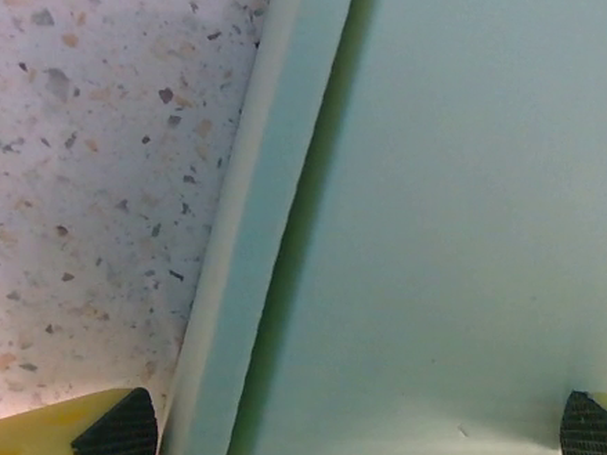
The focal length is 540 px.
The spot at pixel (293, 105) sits 7.1 centimeters from the camera.
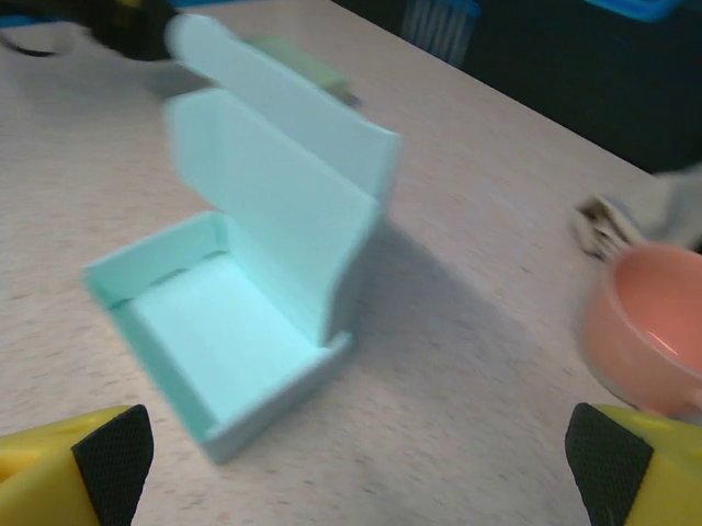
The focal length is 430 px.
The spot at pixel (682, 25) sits 45.6 centimeters from the camera.
